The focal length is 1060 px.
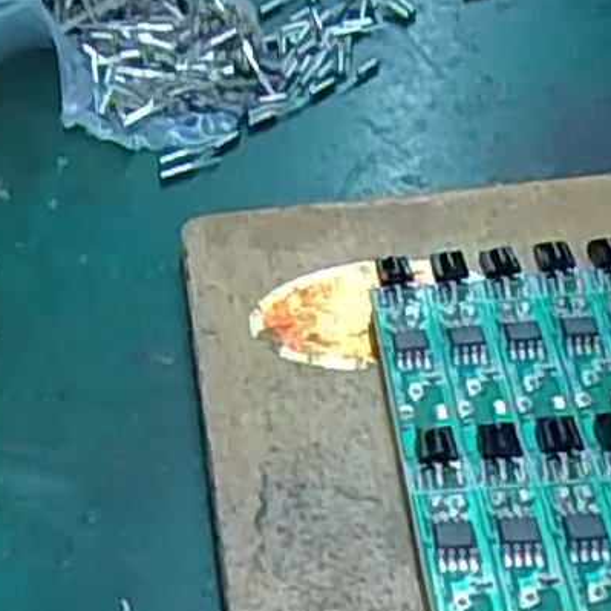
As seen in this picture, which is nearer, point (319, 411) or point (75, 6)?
point (319, 411)

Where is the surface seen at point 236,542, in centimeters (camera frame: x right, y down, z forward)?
(-0.9, 3.1, 13.7)

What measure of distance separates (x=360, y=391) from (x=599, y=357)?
0.033 m

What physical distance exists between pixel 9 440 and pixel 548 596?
3.07 inches

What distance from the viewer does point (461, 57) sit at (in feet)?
0.727

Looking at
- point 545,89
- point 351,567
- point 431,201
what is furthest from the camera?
point 545,89

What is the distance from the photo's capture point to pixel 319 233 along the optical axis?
0.177 m

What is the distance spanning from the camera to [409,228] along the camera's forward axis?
179mm

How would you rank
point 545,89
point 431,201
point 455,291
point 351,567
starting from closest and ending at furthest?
1. point 351,567
2. point 455,291
3. point 431,201
4. point 545,89

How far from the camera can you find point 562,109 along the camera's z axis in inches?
8.28

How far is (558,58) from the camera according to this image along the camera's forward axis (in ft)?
0.725

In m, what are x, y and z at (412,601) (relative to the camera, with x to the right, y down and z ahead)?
(0.013, 0.037, 0.133)

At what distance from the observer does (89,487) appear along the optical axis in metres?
0.149

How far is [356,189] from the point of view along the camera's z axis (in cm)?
19.4

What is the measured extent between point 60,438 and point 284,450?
1.33 inches

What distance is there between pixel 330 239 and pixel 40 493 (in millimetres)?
63

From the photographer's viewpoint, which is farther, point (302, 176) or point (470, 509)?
point (302, 176)

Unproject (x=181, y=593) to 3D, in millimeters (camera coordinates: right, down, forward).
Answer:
(-16, 38, 138)

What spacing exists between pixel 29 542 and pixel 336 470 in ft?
0.141

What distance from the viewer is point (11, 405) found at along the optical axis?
15.8 centimetres

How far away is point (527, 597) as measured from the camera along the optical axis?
0.129 m

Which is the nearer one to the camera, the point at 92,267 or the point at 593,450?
the point at 593,450

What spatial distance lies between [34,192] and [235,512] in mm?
80
